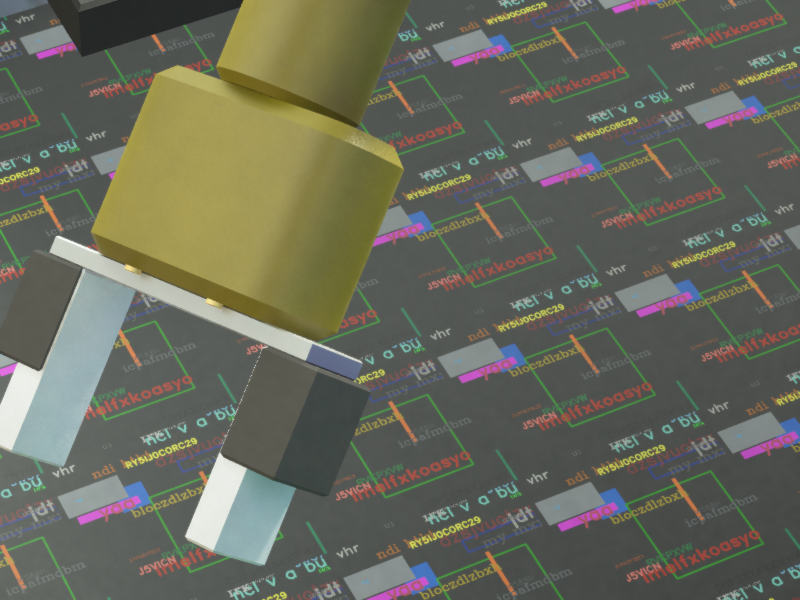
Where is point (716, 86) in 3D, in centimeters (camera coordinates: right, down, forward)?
(27.7, -18.7, 247.2)

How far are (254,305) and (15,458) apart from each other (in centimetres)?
141.9

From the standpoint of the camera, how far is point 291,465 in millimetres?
773

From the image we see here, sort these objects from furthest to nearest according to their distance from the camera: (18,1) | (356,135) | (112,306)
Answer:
(18,1) → (112,306) → (356,135)

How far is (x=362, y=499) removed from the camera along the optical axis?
2.157 meters

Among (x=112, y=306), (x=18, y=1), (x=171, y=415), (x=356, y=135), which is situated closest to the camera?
(x=356, y=135)

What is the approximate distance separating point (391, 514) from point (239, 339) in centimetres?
21.2

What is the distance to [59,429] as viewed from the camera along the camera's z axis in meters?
0.842

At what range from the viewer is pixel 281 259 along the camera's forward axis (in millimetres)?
782

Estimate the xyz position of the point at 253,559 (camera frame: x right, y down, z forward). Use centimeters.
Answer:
(-4.1, 7.3, 79.0)

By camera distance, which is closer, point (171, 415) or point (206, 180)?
point (206, 180)

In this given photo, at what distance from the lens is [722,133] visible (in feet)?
7.983

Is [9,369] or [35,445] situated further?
[9,369]

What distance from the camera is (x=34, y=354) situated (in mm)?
832

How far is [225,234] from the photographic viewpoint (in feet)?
2.600

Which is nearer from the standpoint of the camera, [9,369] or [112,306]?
[112,306]

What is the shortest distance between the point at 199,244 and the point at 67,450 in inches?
3.53

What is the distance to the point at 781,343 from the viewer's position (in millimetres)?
2274

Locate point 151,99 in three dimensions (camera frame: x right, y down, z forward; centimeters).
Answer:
(-7.2, -5.8, 82.3)

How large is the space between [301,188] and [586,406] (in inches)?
57.37

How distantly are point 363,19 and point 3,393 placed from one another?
4.779 feet

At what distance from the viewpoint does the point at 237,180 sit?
0.795 metres

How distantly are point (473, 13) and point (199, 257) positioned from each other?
1.752 metres
